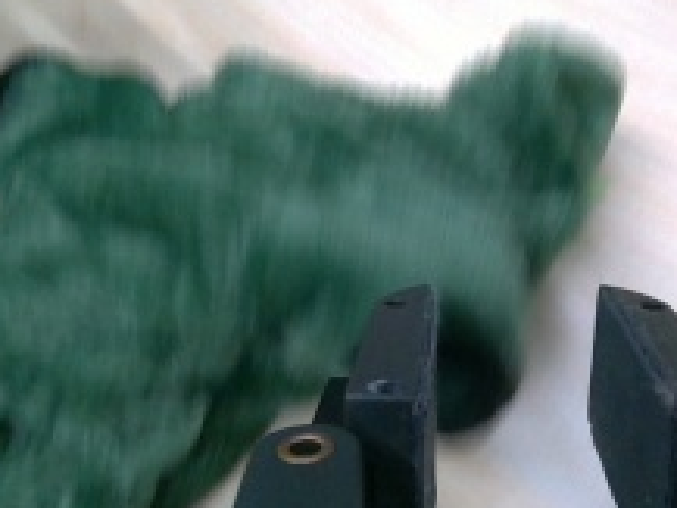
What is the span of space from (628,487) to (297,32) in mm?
228

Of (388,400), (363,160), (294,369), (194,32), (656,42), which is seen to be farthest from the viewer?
(194,32)

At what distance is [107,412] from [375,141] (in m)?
0.09

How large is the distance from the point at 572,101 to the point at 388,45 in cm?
10.5

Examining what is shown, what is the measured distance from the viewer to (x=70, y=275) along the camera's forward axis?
16.7 cm

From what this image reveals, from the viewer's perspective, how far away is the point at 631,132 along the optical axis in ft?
0.71

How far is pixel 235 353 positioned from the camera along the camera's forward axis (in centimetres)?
15.4

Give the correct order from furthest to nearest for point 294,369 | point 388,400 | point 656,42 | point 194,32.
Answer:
point 194,32 → point 656,42 → point 294,369 → point 388,400

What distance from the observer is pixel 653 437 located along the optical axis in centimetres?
7.1

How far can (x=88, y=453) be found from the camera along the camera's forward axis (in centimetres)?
13.9

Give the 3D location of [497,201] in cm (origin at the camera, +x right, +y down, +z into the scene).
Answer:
(3.9, -1.3, 16.5)

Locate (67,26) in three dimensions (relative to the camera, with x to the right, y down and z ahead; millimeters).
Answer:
(-105, -90, 293)

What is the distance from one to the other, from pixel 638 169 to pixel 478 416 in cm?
10.4

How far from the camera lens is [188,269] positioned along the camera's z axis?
0.548 feet

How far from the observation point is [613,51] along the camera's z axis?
23.9 cm

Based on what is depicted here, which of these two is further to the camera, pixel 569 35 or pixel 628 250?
pixel 569 35

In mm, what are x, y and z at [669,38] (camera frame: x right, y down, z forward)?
(122, -80, 239)

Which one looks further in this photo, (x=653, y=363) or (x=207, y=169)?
(x=207, y=169)

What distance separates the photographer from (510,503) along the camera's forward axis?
6.25 inches

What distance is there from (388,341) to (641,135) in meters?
0.17

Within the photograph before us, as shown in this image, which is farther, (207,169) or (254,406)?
(207,169)

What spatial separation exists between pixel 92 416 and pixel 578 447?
0.369 feet

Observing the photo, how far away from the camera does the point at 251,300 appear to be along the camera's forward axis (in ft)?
0.52
